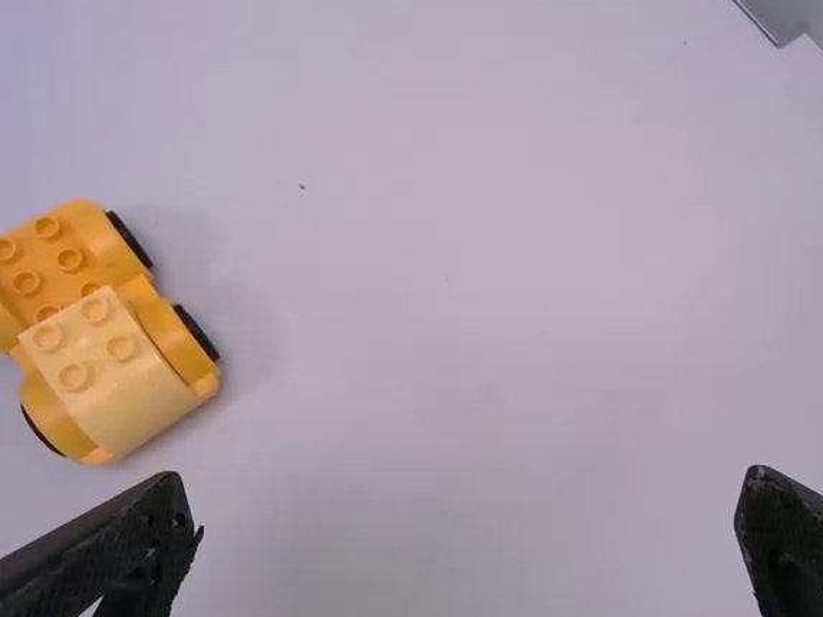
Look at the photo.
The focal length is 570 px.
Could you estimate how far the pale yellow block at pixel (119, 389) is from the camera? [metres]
0.186 m.

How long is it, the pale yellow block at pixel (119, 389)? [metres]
0.053 m.

